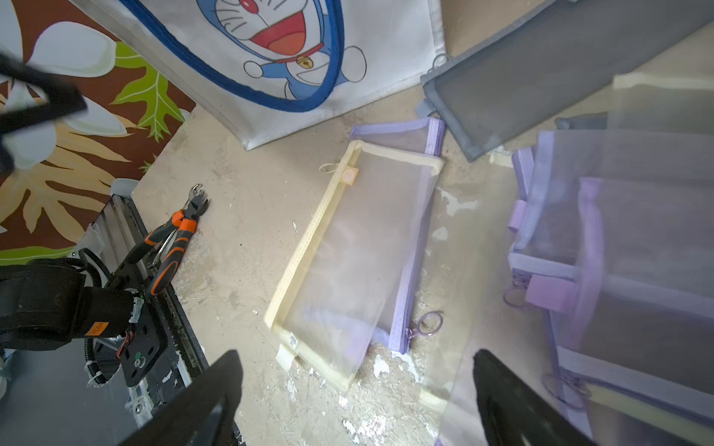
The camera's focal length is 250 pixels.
**Question:** tool tip to the purple pouch seen at (417, 135), distance please
[meters] Reply in plain English.
**Answer:** Close to 0.253 metres.

**Question:** How far is the canvas bag seen at (259, 58) from where the fingertips are? [meters] Reply in plain English.
**Answer:** 0.325 metres in a straight line.

**Question:** right of the claw: the pliers?
**Answer:** No

**Question:** What's the remaining forward stroke to the pliers? [meters] Reply in plain English.
**Answer:** Around 0.288 metres forward.

